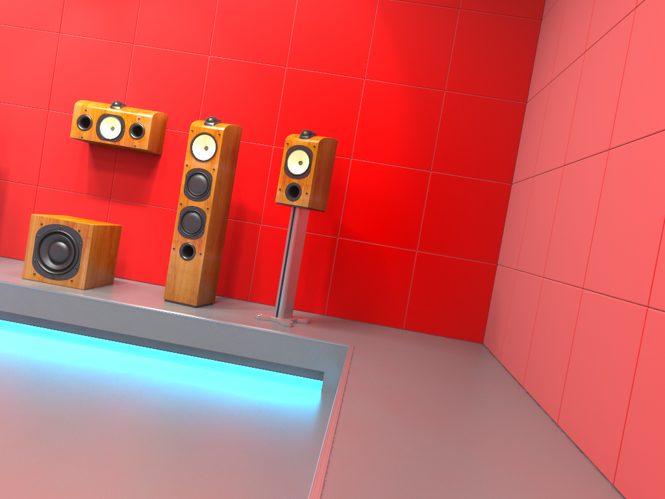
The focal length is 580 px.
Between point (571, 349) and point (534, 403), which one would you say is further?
point (534, 403)

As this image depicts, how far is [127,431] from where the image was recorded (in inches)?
79.1

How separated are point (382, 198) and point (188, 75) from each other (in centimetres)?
147

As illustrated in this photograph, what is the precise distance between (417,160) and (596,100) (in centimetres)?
141

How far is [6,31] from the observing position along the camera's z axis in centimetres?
376

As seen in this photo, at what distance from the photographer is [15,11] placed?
3750mm

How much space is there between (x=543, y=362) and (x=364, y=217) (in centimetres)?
157

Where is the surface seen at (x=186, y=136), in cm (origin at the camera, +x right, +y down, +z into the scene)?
(-94, -72, 368)

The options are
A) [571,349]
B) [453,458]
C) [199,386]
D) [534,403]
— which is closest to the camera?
[453,458]

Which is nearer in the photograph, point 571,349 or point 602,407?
point 602,407

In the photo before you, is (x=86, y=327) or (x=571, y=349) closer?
(x=571, y=349)

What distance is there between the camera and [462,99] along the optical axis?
3.53m

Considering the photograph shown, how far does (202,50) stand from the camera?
3656mm

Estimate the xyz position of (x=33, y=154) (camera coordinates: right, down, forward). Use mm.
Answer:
(-1958, -619, 3770)

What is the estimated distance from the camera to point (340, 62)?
359cm

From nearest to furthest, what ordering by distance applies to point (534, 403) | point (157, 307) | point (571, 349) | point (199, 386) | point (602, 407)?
1. point (602, 407)
2. point (571, 349)
3. point (534, 403)
4. point (199, 386)
5. point (157, 307)

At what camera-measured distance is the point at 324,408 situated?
8.57ft

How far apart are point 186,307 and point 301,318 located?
639 mm

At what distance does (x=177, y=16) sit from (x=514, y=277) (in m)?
2.61

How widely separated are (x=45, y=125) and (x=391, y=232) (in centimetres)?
236

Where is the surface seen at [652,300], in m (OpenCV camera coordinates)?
(0.85, 0.14, 1.54)

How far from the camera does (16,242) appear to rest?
380 cm

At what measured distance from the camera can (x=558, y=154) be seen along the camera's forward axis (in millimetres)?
2648
